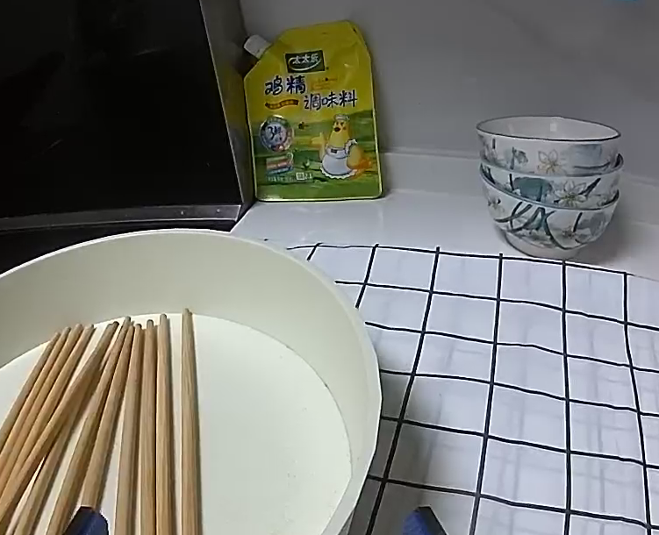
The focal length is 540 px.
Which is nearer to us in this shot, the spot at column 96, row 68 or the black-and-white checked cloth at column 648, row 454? The black-and-white checked cloth at column 648, row 454
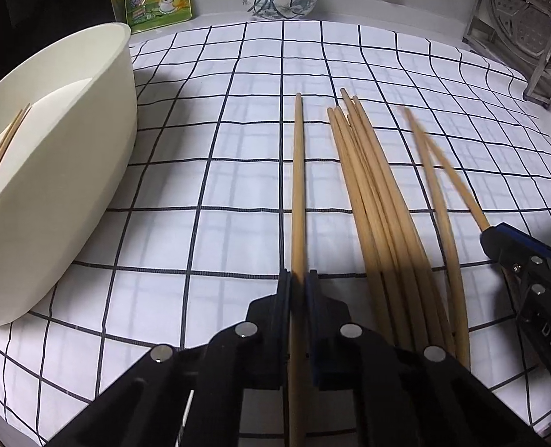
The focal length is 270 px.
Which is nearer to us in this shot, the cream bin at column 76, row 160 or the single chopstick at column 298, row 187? The cream bin
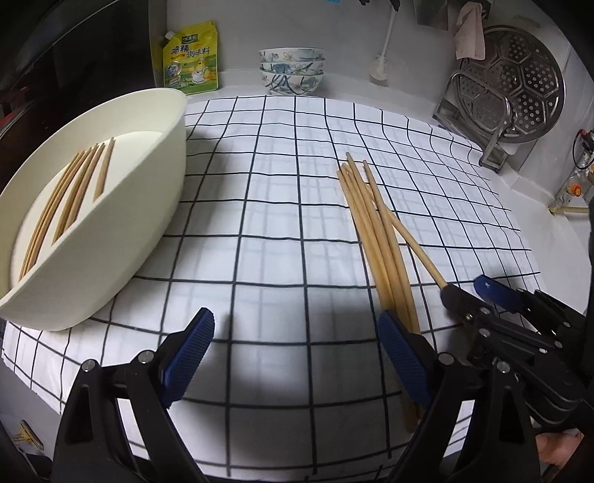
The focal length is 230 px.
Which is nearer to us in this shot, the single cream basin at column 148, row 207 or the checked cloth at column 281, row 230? The single cream basin
